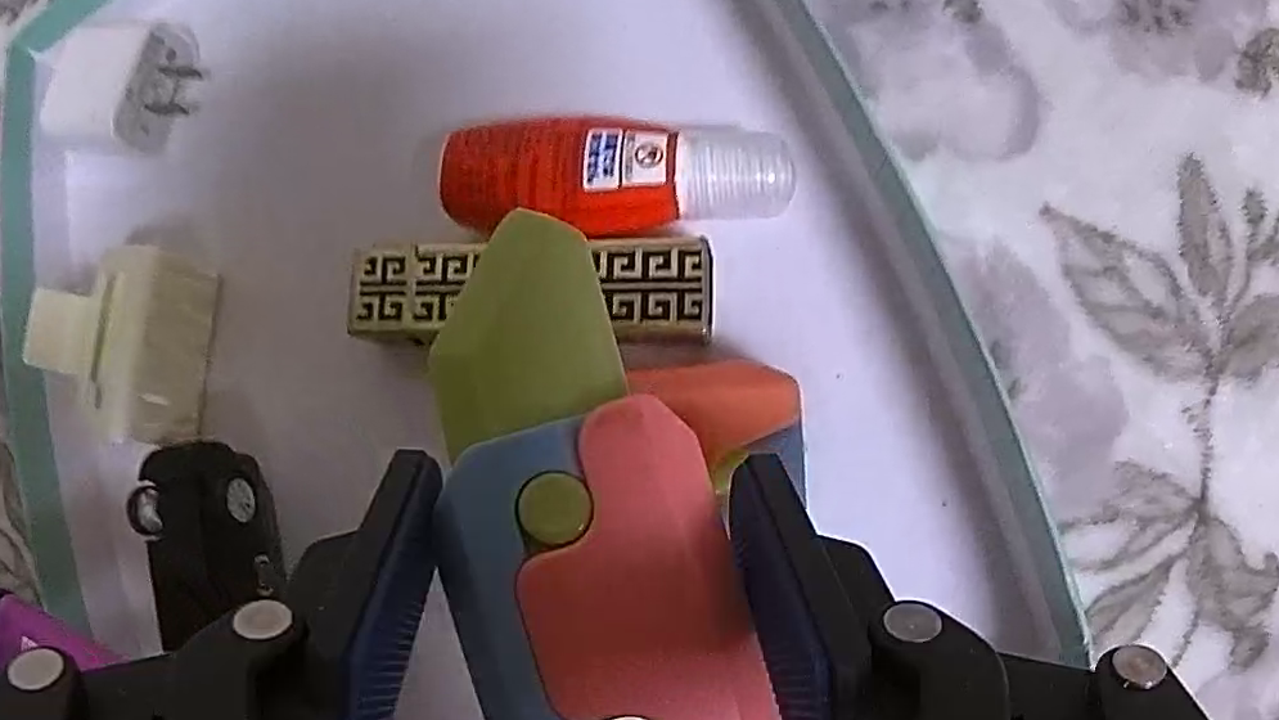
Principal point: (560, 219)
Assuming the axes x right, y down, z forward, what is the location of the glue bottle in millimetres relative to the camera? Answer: (8, -17, 161)
